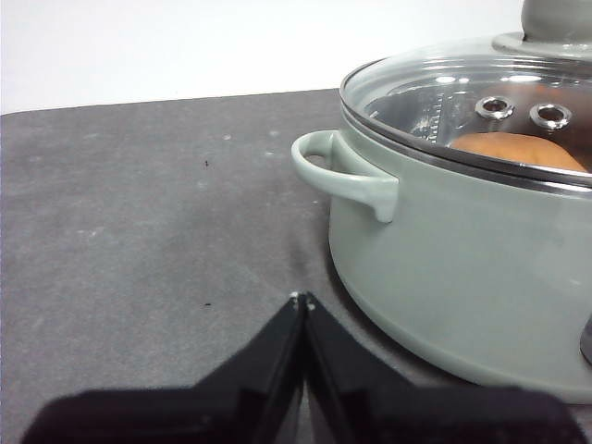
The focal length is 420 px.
**Question:** How much deeper does the point at (x=264, y=296) sit in the image than the point at (x=133, y=351)? I need it in millimeters. Answer in a sentence.
**Answer:** Relative to the point at (x=133, y=351), the point at (x=264, y=296) is further back by 41 millimeters.

**Question:** From the camera, how far is the point at (x=571, y=247)? I need it in millimeters. Answer in a sentence.
**Answer:** Relative to the camera, the point at (x=571, y=247) sits at a depth of 172 millimeters.

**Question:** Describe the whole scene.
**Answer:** A pale green pot with a looped side handle and a clear lid stands on the right of a dark grey surface, with something orange-brown visible through the lid. The rest of the surface is mostly bare, with a plain white background behind it. The dark tips of a gripper reach in from the bottom edge.

**Question:** What's the distance between the point at (x=133, y=351) and the spot at (x=518, y=150)? I need it in millimeters. Answer in a sentence.
**Answer:** The actual distance between the point at (x=133, y=351) and the spot at (x=518, y=150) is close to 279 millimeters.

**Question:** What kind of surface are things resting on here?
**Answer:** They are resting on a flat, dark grey surface with a few small specks on it.

**Question:** Estimate the real-world distance between the point at (x=500, y=296) and the point at (x=382, y=128). I need it in millimeters. Answer in a sentence.
**Answer:** distance from the point at (x=500, y=296) to the point at (x=382, y=128) is roughly 97 millimeters

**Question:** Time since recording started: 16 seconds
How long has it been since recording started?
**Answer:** It has been 16 seconds since recording started.

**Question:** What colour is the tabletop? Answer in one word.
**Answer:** Grey

